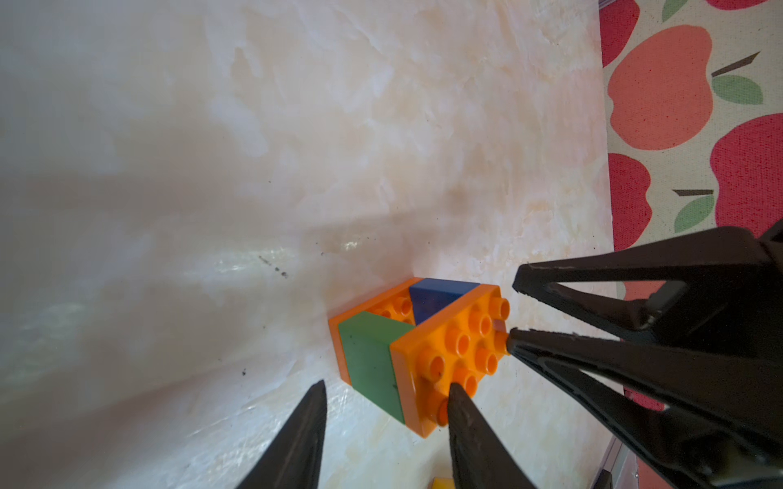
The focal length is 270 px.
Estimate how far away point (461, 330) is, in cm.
10.6
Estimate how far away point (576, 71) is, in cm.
39.5
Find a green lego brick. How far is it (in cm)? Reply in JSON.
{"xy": [371, 331], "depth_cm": 11.4}
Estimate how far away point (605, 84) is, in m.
0.541
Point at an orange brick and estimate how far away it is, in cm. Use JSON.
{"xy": [452, 349], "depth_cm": 10.3}
